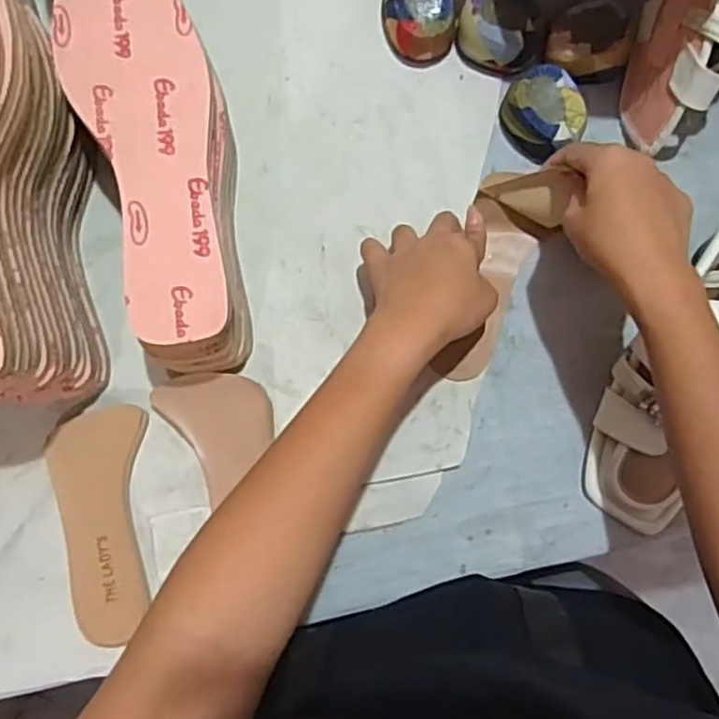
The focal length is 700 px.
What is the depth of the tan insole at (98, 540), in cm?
48.2
